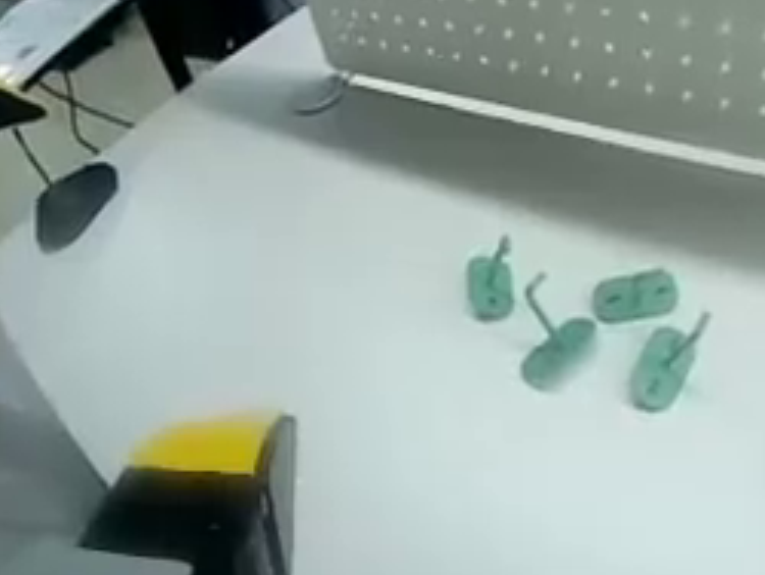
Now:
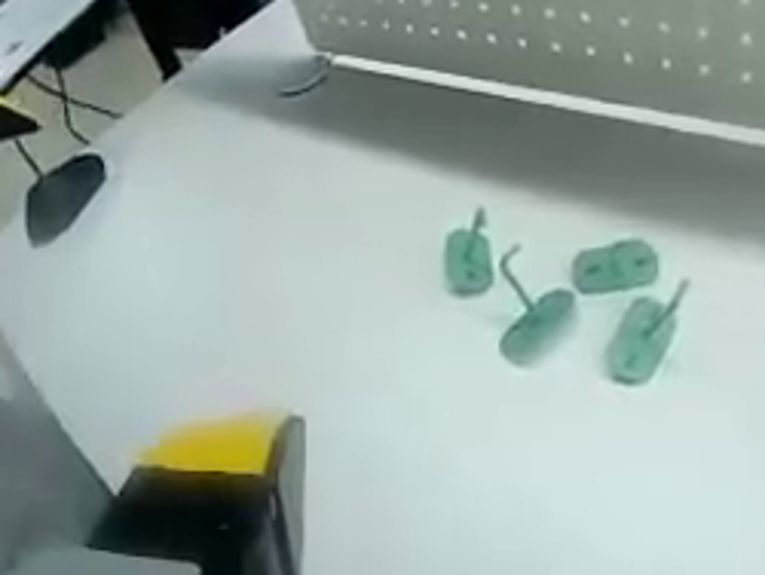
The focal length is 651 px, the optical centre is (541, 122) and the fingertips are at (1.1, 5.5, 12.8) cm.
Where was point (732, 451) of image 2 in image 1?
[743, 475]
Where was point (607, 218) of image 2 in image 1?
[626, 248]
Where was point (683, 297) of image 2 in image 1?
[704, 328]
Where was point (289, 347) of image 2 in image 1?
[306, 362]
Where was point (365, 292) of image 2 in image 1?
[384, 313]
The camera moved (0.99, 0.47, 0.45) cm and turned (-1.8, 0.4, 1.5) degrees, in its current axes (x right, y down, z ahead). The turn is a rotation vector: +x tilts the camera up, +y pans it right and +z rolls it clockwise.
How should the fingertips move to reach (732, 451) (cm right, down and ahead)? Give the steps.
Match in image 1: (743, 475)
Lens distortion: too large to triangulate
Depth by eye ≈ 24.3 cm
Right of the camera ≈ 8.2 cm
Down from the camera ≈ 14.0 cm
From the fingertips = (right, down, depth) − fingertips = (8.2, 14.0, 24.3) − (1.1, 5.5, 12.8) = (7.1, 8.5, 11.5) cm
If I closed now, would that point be between the fingertips? no
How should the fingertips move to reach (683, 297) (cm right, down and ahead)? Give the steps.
Match in image 1: (704, 328)
Lens distortion: too large to triangulate
Depth by eye ≈ 31.4 cm
Right of the camera ≈ 7.1 cm
Down from the camera ≈ 8.9 cm
From the fingertips = (right, down, depth) − fingertips = (7.1, 8.9, 31.4) − (1.1, 5.5, 12.8) = (6.0, 3.4, 18.6) cm
If I closed now, would that point be between the fingertips? no
